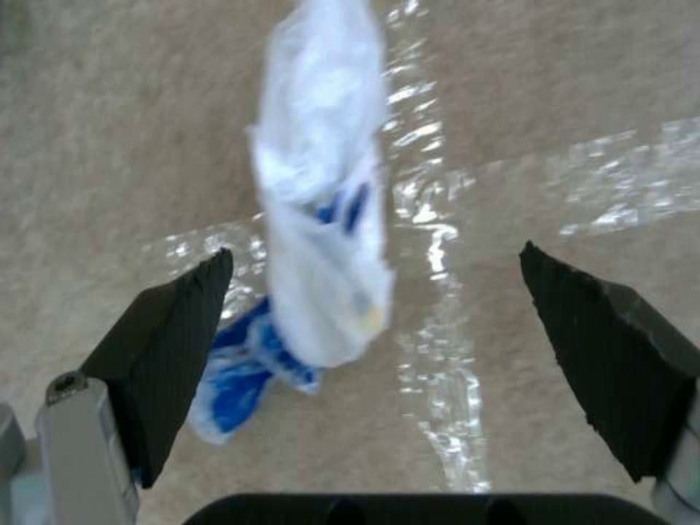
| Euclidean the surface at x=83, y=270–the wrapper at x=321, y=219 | 0.155 m. |
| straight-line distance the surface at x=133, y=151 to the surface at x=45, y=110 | 0.056 m. |
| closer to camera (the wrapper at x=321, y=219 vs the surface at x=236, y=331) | The wrapper at x=321, y=219. |
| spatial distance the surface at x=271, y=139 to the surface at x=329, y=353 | 0.081 m. |
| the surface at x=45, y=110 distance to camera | 0.212 m. |
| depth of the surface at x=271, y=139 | 0.159 m. |
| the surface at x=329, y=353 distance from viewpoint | 0.176 m. |
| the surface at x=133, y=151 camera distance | 0.212 m. |
